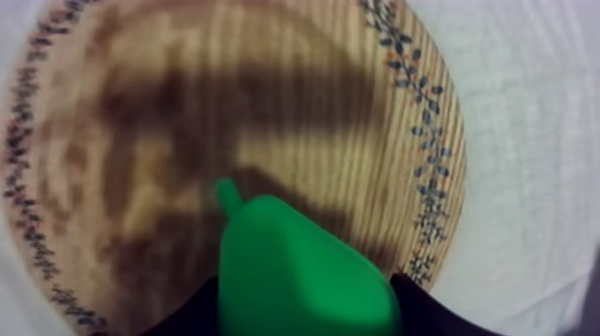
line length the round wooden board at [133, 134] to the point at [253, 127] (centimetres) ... 7.9
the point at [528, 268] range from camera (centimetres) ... 22.8
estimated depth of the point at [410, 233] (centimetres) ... 21.2
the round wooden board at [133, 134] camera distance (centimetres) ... 20.3
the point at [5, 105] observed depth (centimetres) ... 19.2
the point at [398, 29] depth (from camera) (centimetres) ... 19.5
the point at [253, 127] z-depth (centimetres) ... 20.5
